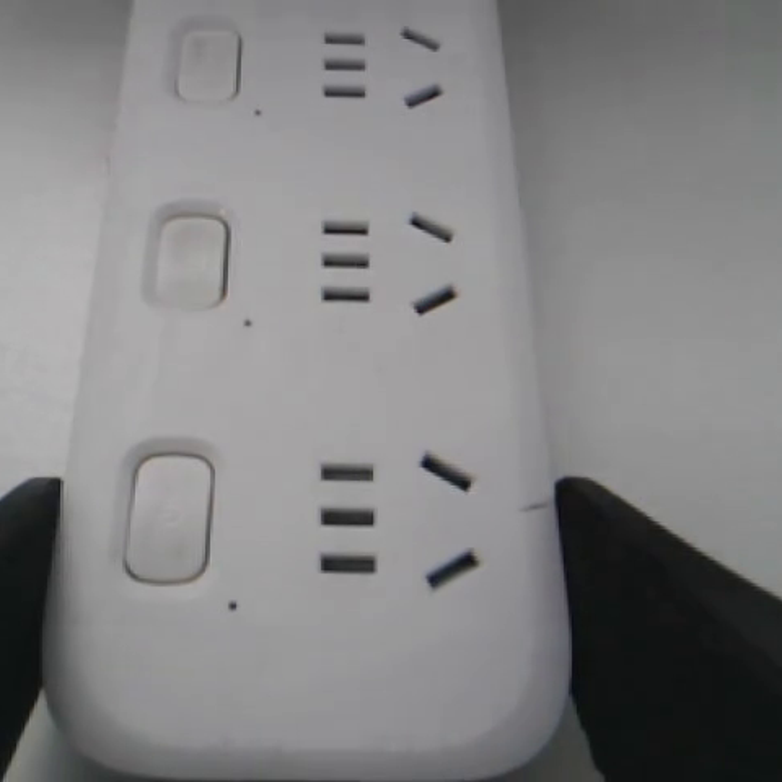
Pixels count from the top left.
The switch at column 168, row 533 is fixed in place; which horizontal direction should the power strip at column 305, row 587 be shifted to reach it?

left

down or up in the image to bring the gripper closer to the switch at column 168, row 533?

up

